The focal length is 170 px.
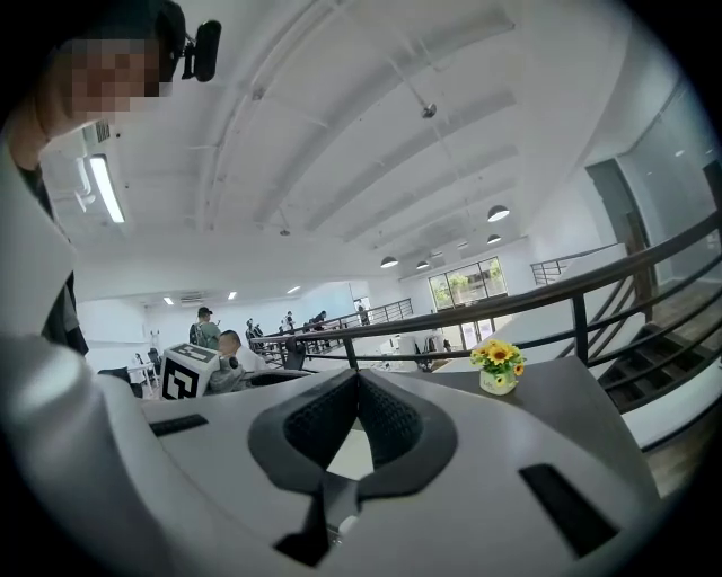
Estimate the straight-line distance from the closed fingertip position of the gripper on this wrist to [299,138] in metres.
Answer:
3.142

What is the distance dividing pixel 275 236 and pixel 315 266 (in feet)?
4.814

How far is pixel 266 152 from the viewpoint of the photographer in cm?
208.7

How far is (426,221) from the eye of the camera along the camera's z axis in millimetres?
5391

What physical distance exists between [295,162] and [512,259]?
286.69 inches

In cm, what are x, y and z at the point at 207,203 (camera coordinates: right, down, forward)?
(-270.1, -146.7, 228.1)

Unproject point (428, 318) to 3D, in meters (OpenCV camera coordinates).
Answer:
(0.390, 0.185, 0.898)

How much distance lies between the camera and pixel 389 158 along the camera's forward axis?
9.803 feet

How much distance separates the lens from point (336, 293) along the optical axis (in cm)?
599.4

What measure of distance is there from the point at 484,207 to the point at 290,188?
19.832 feet

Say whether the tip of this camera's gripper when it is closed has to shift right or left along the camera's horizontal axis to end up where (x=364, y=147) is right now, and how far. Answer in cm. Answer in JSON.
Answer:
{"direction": "right", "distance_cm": 13.5}

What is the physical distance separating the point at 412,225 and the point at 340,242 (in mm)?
2636

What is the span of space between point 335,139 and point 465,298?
6.459 m

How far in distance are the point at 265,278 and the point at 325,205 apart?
8.035 feet

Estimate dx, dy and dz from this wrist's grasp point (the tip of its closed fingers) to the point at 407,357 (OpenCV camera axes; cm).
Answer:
(32.6, 41.2, 91.1)

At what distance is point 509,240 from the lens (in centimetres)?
492.2

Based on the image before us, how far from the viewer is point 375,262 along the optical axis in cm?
672.7

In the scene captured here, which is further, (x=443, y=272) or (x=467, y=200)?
(x=443, y=272)

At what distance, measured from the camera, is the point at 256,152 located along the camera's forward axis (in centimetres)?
200.2

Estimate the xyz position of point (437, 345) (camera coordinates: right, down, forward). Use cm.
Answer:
(415.8, 317.1, 820.7)

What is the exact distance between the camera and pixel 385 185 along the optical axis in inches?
148.34

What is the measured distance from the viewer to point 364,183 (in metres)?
3.509

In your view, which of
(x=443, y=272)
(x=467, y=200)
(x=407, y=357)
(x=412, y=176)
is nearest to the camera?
(x=407, y=357)

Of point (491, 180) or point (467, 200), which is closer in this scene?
point (491, 180)

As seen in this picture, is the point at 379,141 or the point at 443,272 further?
the point at 443,272

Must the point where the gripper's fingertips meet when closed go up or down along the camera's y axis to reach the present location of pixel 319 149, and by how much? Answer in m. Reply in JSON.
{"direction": "up", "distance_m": 2.207}

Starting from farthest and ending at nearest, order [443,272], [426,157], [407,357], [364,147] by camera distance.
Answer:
[443,272] → [426,157] → [364,147] → [407,357]
